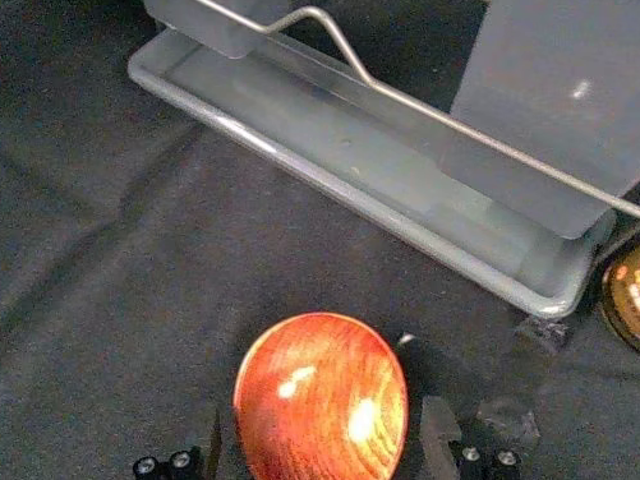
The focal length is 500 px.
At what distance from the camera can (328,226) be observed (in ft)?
0.772

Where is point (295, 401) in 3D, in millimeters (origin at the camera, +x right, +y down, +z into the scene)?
(-9, 60, 187)

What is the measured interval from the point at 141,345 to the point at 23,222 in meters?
0.087

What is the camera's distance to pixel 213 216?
236 mm

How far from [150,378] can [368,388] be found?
8.8cm

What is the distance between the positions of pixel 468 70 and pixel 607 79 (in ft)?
0.128

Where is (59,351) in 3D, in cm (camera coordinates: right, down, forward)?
(-10.9, 4.7, 20.4)

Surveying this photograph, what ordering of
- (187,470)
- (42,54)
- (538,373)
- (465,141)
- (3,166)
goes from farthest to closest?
(42,54) → (3,166) → (538,373) → (465,141) → (187,470)

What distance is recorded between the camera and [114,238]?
228 mm

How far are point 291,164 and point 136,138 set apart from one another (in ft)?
0.277

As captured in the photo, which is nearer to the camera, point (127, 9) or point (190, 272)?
point (190, 272)

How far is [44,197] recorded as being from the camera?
0.236 metres

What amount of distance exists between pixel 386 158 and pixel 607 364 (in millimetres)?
128

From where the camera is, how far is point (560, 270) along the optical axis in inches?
8.58

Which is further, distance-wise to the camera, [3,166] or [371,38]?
[371,38]

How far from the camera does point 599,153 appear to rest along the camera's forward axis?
0.493 feet

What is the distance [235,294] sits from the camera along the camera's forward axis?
219 millimetres

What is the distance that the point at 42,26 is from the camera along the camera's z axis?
285 mm

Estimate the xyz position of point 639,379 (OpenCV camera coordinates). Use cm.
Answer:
(12.7, 5.6, 20.9)

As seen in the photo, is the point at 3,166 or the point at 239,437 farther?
the point at 3,166

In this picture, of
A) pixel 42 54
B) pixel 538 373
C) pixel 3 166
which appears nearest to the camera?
pixel 538 373

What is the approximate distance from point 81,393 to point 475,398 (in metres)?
0.158

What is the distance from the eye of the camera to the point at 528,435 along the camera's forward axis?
0.654ft
